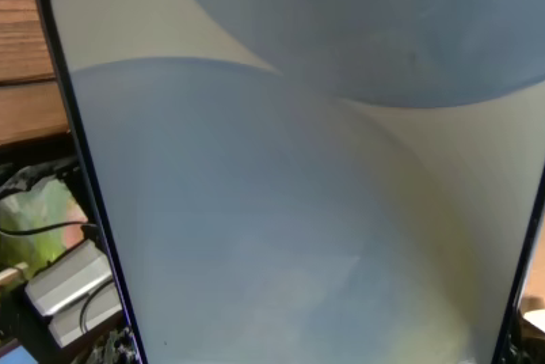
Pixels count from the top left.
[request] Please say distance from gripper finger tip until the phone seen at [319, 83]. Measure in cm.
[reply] 5.7 centimeters.
